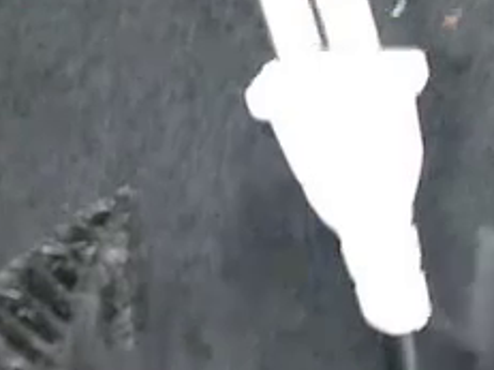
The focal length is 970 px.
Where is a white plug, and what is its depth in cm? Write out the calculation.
Location: (336, 95)
Edges: (279, 143), (422, 141)
Size in the image = sqrt((422 - 279)^2 + (143 - 141)^2) = 143 px
Physical size ≈ 2.0 cm
Distance = focal length * physical size / size in the image = 970 * 2.0 / 143 = 13.6 cm
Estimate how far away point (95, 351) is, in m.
0.106
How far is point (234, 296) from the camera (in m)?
0.146
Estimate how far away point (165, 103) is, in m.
0.141
